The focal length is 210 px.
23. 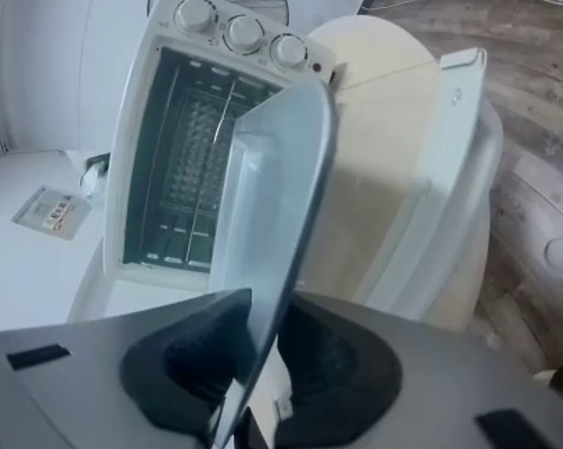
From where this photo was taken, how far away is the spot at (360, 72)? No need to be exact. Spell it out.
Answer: Twenty-two centimetres
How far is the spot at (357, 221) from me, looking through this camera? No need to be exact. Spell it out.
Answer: Twenty-one centimetres
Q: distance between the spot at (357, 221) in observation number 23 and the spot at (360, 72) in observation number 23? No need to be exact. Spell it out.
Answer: Twenty centimetres
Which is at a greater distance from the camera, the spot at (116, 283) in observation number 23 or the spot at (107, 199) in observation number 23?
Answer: The spot at (116, 283) in observation number 23
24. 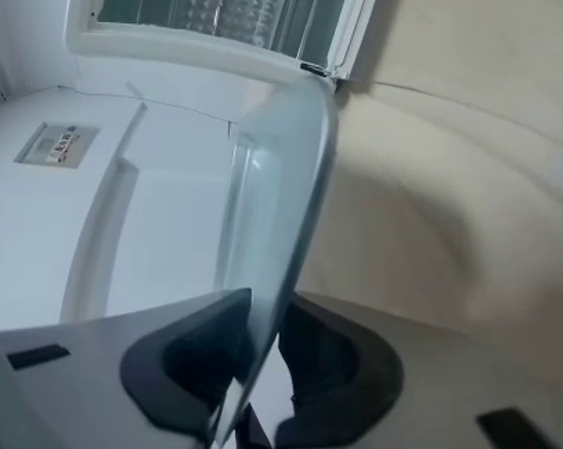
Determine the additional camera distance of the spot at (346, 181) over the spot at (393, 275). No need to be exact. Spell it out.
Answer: Five centimetres
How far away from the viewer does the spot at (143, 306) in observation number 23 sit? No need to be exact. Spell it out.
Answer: One hundred twenty centimetres
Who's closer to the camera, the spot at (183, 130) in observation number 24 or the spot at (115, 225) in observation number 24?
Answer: The spot at (115, 225) in observation number 24
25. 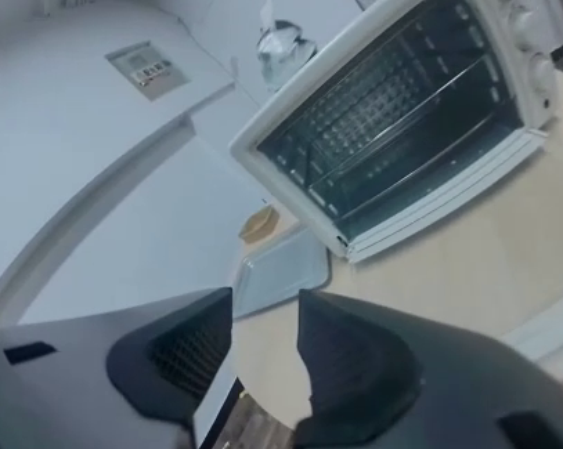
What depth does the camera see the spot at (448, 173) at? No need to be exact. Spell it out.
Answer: Twenty-six centimetres
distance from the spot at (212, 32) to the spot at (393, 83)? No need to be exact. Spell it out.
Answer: One hundred ninety-three centimetres
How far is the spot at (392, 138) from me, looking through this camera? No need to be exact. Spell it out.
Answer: Forty-two centimetres
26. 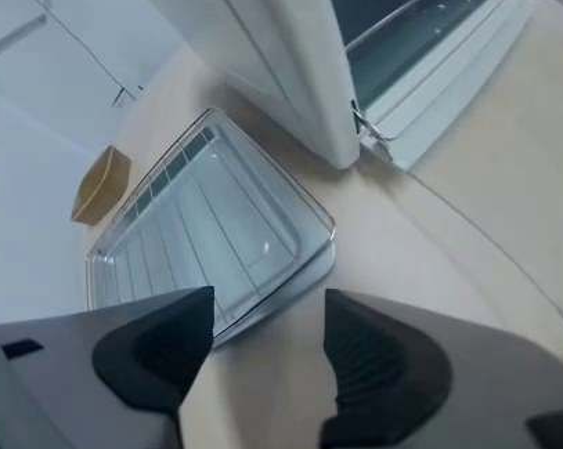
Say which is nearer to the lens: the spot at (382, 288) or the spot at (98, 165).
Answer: The spot at (382, 288)
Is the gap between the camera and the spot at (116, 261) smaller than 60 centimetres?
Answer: Yes
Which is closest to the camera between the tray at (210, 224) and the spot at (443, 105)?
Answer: The spot at (443, 105)
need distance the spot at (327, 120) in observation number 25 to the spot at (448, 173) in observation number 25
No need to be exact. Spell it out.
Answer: Twenty-eight centimetres
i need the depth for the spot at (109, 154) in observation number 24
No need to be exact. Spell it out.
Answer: One hundred six centimetres
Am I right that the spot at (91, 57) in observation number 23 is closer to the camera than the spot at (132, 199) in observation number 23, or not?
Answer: No
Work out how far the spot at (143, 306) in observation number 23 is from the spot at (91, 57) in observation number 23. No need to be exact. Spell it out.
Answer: One hundred ninety-three centimetres
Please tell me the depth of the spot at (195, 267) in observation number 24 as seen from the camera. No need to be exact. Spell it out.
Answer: One hundred fourteen centimetres
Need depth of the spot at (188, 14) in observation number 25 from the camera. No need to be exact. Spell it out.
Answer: One hundred twenty-three centimetres
